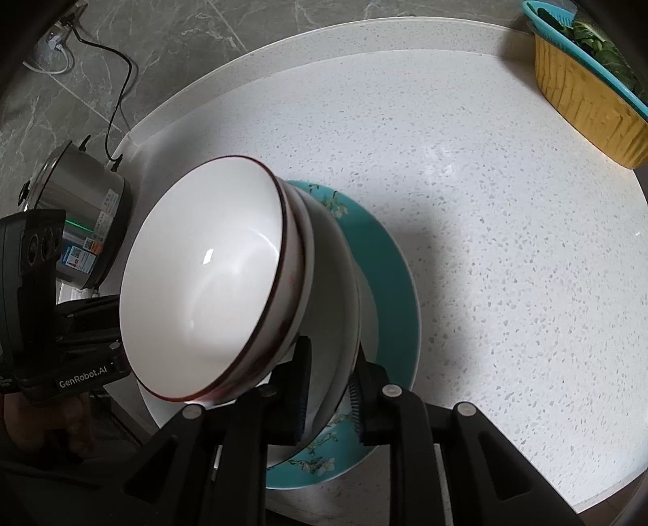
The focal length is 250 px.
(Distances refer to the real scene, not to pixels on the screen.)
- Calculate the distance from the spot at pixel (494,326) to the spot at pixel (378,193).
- ~129 mm
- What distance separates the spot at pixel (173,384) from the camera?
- ~97 mm
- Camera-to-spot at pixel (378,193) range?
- ~183 mm
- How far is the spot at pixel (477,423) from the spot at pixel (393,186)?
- ~171 mm
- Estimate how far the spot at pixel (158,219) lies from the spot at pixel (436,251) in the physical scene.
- ~181 mm
